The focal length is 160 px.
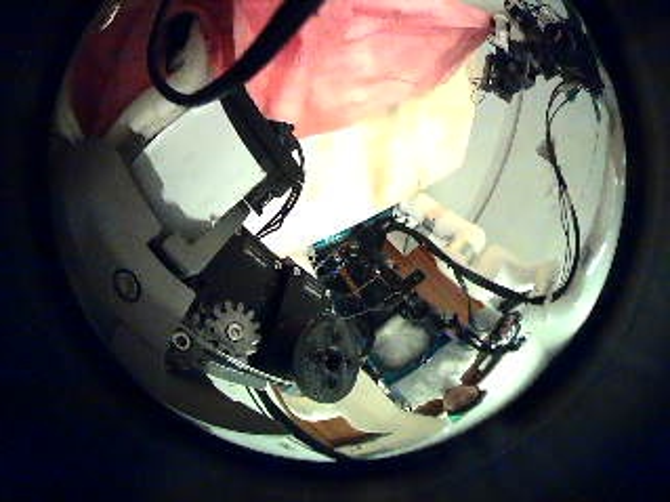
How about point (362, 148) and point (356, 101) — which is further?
point (362, 148)

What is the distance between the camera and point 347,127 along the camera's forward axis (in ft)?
0.67

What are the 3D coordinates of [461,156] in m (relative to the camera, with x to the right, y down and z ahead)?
(0.557, -0.333, 0.484)

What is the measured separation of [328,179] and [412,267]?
1.67m

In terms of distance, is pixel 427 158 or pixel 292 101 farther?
pixel 427 158

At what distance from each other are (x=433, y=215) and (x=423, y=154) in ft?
0.65

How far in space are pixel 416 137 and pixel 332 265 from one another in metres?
0.61

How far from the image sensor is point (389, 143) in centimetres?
27.6

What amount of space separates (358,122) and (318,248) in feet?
1.34

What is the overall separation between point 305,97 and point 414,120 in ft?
0.92

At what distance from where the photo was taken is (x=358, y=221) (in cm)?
44.2

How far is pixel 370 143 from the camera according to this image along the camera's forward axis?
0.26m

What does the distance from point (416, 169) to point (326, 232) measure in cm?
31.8

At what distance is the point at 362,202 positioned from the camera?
38.8 cm

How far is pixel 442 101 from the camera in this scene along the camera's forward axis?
0.23 metres

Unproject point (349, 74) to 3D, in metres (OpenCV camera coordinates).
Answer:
(0.020, -0.216, 0.114)

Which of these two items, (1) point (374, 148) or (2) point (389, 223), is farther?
(2) point (389, 223)

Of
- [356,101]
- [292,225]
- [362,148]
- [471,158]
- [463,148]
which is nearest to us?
[356,101]

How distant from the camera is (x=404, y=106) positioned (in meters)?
0.21

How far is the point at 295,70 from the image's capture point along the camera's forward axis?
94 millimetres

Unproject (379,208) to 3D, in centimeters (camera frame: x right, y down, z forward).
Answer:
(12.8, -11.4, 44.6)

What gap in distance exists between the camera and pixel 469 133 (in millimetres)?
398

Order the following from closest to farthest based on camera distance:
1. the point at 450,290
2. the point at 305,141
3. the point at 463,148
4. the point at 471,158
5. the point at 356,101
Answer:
the point at 356,101, the point at 305,141, the point at 463,148, the point at 471,158, the point at 450,290
